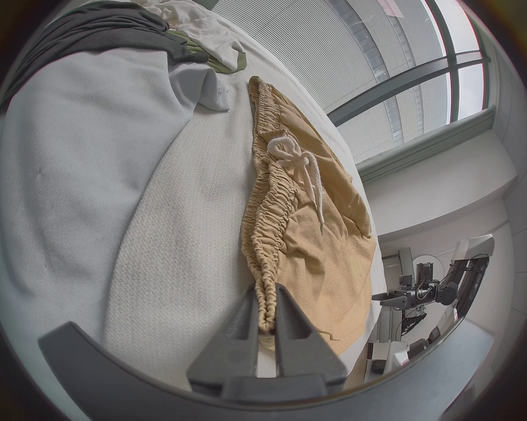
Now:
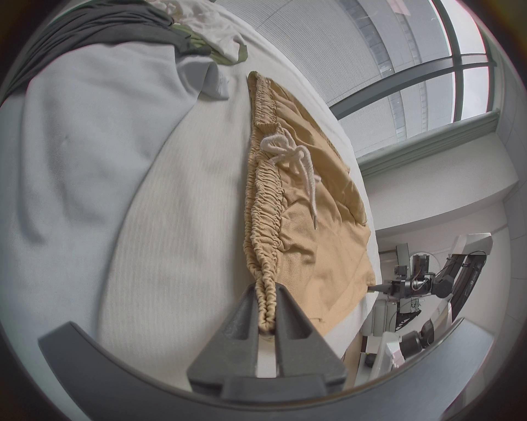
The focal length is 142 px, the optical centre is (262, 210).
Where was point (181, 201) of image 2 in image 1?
[177, 237]
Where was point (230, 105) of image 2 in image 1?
[230, 118]
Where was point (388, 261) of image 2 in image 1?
[391, 266]
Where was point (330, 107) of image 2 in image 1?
[328, 114]
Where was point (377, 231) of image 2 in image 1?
[379, 236]
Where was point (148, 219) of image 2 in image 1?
[140, 262]
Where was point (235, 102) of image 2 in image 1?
[235, 114]
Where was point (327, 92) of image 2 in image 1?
[324, 100]
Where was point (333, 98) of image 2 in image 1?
[330, 106]
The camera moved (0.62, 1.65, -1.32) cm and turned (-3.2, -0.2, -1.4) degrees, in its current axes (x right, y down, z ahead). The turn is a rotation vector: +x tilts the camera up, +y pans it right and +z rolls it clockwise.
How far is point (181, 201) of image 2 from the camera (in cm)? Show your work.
In image 1: (177, 237)
Lens distortion: too large to triangulate
Depth by eye ≈ 8.7 cm
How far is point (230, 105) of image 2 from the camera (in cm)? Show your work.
In image 1: (230, 118)
Lens distortion: too large to triangulate
Depth by eye ≈ 14.4 cm
